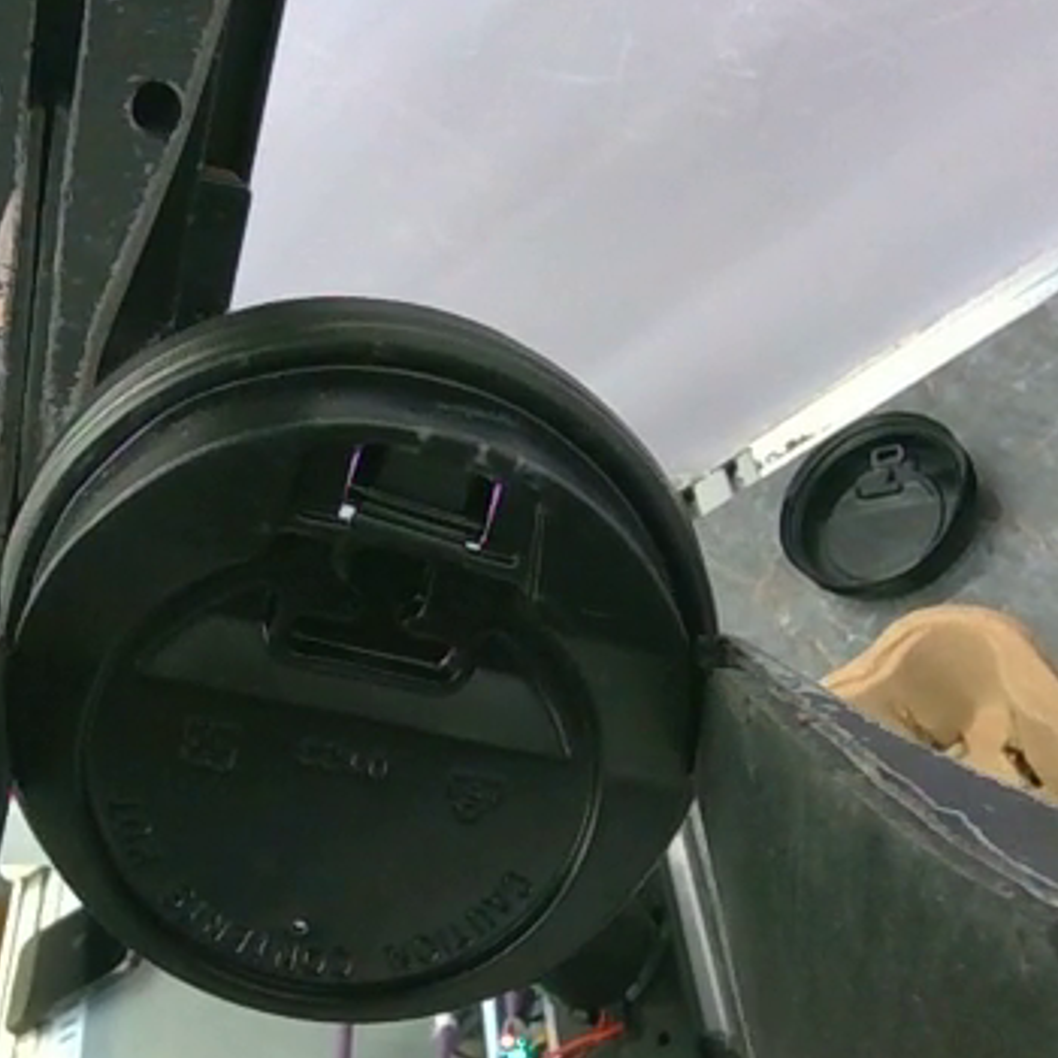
the black lid at (881, 491) aperture needed: 9.0 cm
distance camera to the black lid at (881, 491): 62.6 cm
